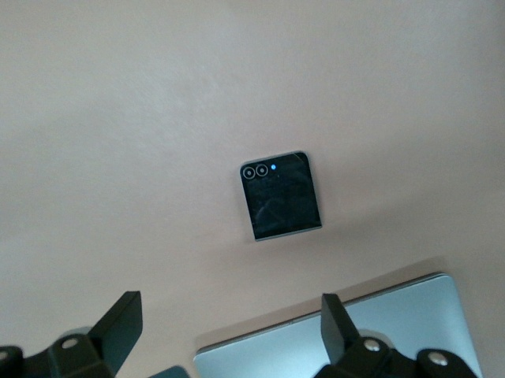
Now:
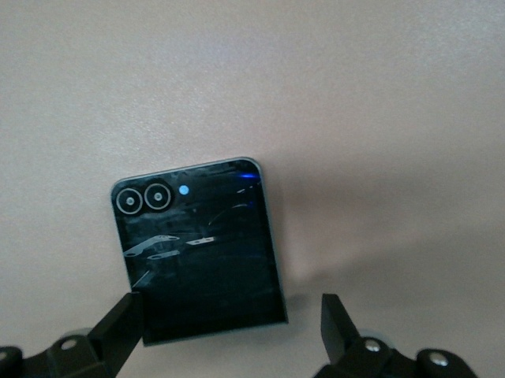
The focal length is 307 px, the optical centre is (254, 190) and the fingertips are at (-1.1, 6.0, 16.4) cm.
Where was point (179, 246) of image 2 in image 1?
[271, 193]
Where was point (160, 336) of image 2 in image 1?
[263, 235]
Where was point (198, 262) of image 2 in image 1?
[281, 200]
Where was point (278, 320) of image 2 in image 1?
[317, 225]
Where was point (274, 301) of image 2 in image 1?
[315, 216]
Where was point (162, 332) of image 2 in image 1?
[264, 233]
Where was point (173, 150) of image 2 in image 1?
[263, 147]
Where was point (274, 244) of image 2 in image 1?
[316, 192]
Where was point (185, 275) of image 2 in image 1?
[274, 206]
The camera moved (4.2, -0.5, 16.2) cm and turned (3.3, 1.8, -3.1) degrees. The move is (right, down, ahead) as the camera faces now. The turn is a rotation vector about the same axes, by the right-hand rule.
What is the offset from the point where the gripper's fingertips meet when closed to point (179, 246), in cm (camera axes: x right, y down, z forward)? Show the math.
In image 1: (271, 193)
Lens distortion: small
Without the rotation = (271, 193) rotated by (-3.3, -1.8, 3.1) degrees = (261, 211)
Shift in x = 261 - 179 = 82 px
Pixels from centre = 261 - 254 = 7 px
Depth = (focal length × move right - pixels from centre × move ahead) / shift = (307 × 4.2 - 7 × 16.2) / 82 = (1289.4 - 113.4) / 82 = 1176 / 82 = 14.3 cm
Right of the camera = (x - centre x) × depth / focal length = (179 - 254) × 14.3 / 307 = -3.5 cm
Down from the camera = (y - centre y) × depth / focal length = (246 - 190) × 14.3 / 307 = 2.6 cm
From the fingertips = (right, down, depth) - fingertips = (-3.5, 2.6, 14.3) - (-1.1, 6.0, 16.4) = (-2.4, -3.4, -2.1) cm
Between the fingers? no
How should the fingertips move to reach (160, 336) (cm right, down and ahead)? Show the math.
In image 1: (263, 235)
Lens distortion: small
Without the rotation = (263, 235) rotated by (-3.3, -1.8, 3.1) degrees = (250, 253)
Shift in x = 250 - 160 = 90 px
Pixels from centre = 250 - 254 = -4 px
Depth = (focal length × move right - pixels from centre × move ahead) / shift = (307 × 4.2 - (-4) × 16.2) / 90 = (1289.4 - (-64.8)) / 90 = 1354.2 / 90 = 15.0 cm
Right of the camera ≈ -4.6 cm
Down from the camera ≈ 7.3 cm
From the fingertips = (right, down, depth) - fingertips = (-4.6, 7.3, 15.0) - (-1.1, 6.0, 16.4) = (-3.5, 1.3, -1.4) cm
Between the fingers? maybe
